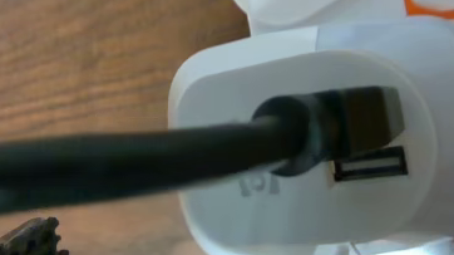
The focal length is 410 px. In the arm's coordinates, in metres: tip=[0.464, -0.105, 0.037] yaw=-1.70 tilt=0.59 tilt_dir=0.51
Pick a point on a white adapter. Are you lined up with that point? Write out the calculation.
White adapter: pixel (261, 215)
Spot straight below the gripper: (243, 242)
Gap right in the image: about 0.008 m
Gap up in the image: about 0.010 m
Image right, in the arm's axes = (cos(yaw), sin(yaw)) = (cos(-1.70), sin(-1.70)) = (-0.129, -0.992)
Image up, in the arm's axes = (-sin(yaw), cos(yaw)) = (0.992, -0.129)
Move = gap right * image right + gap up * image up = 0.008 * (-0.129, -0.992) + 0.010 * (0.992, -0.129) = (0.009, -0.009) m
Target = tip + move = (0.464, -0.105) + (0.009, -0.009) = (0.473, -0.114) m
Length of the move = sqrt(0.009^2 + (-0.009)^2) = 0.013 m
Lined up (within 0.02 m)? 0.013 < 0.02, so yes
